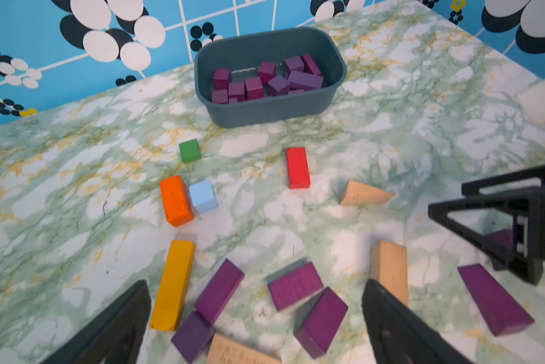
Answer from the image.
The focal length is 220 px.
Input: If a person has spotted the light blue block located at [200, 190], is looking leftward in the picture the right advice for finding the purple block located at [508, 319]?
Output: No
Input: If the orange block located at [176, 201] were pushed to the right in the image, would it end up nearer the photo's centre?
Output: Yes
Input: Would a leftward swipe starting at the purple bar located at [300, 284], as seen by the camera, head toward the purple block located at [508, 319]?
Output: No
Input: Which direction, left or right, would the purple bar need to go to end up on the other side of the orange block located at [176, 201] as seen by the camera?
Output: Left
